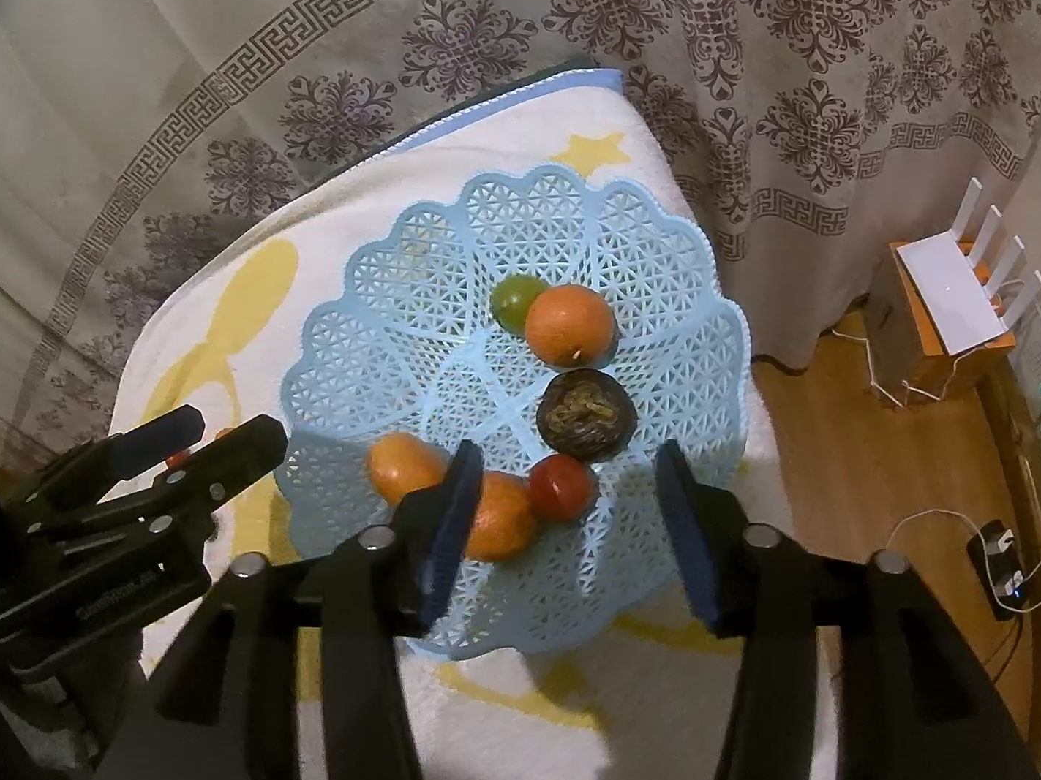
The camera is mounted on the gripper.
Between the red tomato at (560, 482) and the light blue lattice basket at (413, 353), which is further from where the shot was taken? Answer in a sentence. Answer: Comparing the light blue lattice basket at (413, 353) with the red tomato at (560, 482), the object at greater depth is the light blue lattice basket.
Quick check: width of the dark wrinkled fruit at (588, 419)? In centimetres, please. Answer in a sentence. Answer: A gripper closing on the dark wrinkled fruit at (588, 419) needs an opening of about 4.0 centimetres.
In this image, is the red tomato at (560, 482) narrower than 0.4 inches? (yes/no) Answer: no
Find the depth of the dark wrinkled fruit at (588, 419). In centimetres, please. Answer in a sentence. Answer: The dark wrinkled fruit at (588, 419) lies at roughly 17.7 centimetres from the camera.
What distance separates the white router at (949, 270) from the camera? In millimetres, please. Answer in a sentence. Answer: The white router at (949, 270) sits 567 millimetres from the camera.
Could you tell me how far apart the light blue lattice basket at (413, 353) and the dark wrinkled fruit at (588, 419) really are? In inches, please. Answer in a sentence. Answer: Between the light blue lattice basket at (413, 353) and the dark wrinkled fruit at (588, 419), the distance is 4.5 inches.
